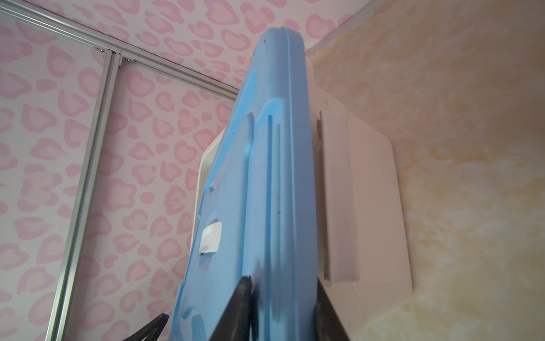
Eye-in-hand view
how far between the surface at (446,324) and the surface at (282,197)
a) 0.228 m b) 0.489 m
Answer:
a
Depth comparison between the surface at (357,1) and the surface at (282,197): which is farther?
a) the surface at (282,197) b) the surface at (357,1)
Answer:
b
Figure out whether the surface at (262,97) or the surface at (462,126) is nearer the camera.
a) the surface at (462,126) b) the surface at (262,97)
Answer:
b
I want to know how far the surface at (446,324) is from the camera.
a) 0.066 m b) 0.132 m c) 0.188 m d) 0.093 m
Answer:
c
